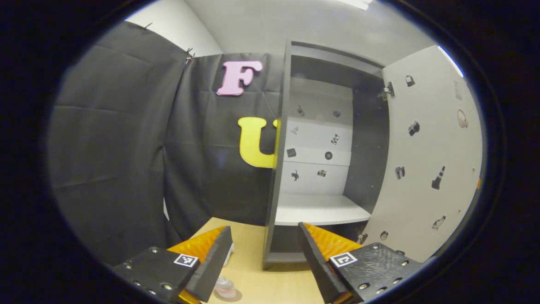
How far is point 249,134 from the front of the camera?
32.77 inches

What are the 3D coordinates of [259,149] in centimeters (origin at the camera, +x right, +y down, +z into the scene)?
(-6.1, -1.5, 82.6)

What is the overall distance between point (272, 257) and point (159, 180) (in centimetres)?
82.3

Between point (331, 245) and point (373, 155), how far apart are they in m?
0.524

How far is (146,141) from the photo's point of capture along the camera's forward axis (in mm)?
647

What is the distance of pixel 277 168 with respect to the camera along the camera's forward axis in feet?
1.206

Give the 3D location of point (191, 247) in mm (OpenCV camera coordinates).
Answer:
(-64, 90, 85)

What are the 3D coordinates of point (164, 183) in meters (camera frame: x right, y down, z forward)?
(-0.726, 0.244, 0.801)

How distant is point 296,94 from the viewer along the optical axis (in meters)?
0.659

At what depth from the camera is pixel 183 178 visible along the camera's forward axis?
2.761 feet

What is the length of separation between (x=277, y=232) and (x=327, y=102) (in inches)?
29.82

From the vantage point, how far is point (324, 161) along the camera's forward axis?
0.674 m

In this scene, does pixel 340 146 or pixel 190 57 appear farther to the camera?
pixel 190 57

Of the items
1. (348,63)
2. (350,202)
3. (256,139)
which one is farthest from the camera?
(256,139)

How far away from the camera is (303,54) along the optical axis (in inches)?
14.11

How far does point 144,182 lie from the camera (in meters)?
0.623

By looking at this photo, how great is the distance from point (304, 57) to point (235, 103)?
22.45 inches

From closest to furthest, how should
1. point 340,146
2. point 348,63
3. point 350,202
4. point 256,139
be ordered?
point 348,63
point 350,202
point 340,146
point 256,139

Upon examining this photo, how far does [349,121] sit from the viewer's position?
0.658 metres

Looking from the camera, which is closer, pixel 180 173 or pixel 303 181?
pixel 303 181

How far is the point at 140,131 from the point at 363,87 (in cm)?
121.2

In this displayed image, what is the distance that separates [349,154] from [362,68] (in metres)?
0.468

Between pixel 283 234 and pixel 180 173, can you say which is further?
pixel 180 173
